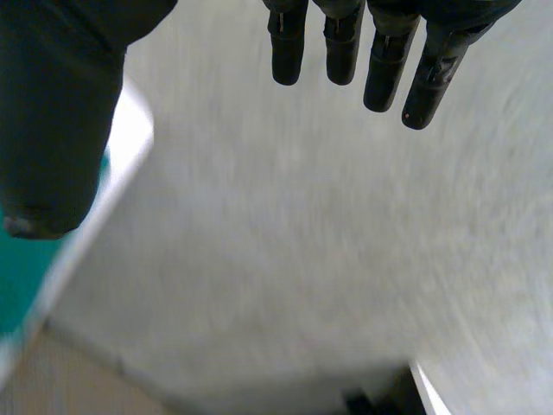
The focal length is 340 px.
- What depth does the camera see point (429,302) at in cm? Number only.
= 87.0
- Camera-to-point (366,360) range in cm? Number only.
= 102.9
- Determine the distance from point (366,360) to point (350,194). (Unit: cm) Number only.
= 62.4
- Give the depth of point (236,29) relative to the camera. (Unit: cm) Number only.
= 50.1
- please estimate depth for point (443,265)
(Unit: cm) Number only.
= 79.4
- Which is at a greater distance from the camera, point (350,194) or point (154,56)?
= point (350,194)
